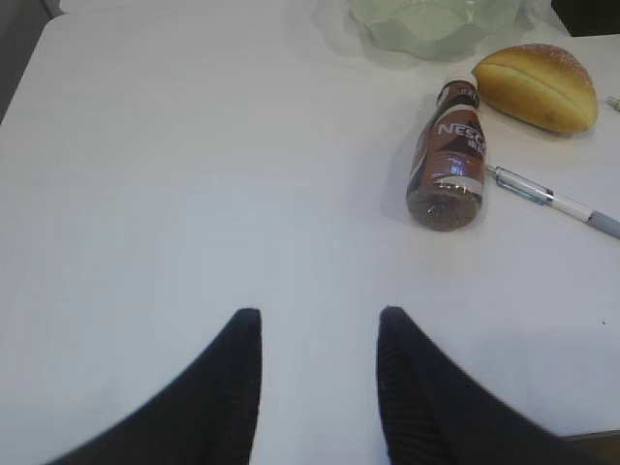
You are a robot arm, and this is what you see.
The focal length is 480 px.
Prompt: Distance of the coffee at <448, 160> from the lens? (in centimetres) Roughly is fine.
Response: Around 37 cm.

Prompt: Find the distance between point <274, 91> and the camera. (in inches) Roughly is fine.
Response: Around 20 in.

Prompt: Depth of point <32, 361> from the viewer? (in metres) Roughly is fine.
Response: Around 0.35 m.

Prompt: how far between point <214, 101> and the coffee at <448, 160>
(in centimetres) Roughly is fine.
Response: Around 27 cm.

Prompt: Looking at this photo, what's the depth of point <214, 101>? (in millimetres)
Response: Around 515 mm.

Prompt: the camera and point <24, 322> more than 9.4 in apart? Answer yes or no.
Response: Yes.

